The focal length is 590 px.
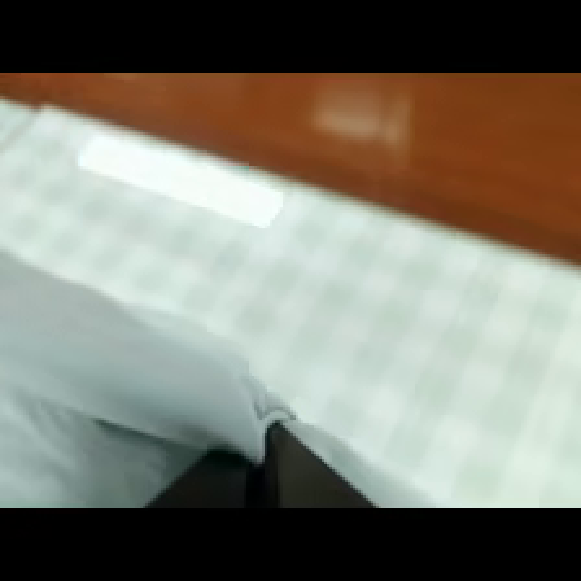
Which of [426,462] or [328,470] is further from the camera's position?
[426,462]

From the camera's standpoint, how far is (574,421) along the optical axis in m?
0.619

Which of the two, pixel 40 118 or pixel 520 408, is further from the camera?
pixel 40 118

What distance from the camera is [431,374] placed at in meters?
0.668

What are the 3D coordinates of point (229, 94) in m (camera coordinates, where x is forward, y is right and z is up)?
(0.827, -0.032, 0.318)

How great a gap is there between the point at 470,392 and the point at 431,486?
4.49 inches

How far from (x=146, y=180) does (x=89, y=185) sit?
0.087 meters

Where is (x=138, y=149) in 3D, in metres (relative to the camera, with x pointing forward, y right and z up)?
(0.890, -0.170, 0.260)

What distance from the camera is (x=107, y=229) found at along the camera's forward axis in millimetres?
830

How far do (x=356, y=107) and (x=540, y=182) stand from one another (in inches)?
9.58

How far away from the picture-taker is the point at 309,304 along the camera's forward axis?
28.98 inches

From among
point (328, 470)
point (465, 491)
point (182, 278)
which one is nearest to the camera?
point (328, 470)

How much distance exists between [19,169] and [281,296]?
1.537 ft

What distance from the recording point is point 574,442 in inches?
23.94

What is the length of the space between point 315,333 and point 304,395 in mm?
81

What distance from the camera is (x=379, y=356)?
689 millimetres

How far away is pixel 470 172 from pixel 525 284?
154mm

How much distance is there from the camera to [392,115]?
75.3 centimetres

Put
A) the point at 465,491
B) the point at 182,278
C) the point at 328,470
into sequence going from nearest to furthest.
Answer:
1. the point at 328,470
2. the point at 465,491
3. the point at 182,278

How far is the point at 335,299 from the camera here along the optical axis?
0.734m

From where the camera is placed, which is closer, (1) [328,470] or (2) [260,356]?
(1) [328,470]

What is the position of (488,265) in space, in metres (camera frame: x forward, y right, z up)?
(0.724, 0.288, 0.069)

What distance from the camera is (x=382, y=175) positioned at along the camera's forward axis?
2.550 ft
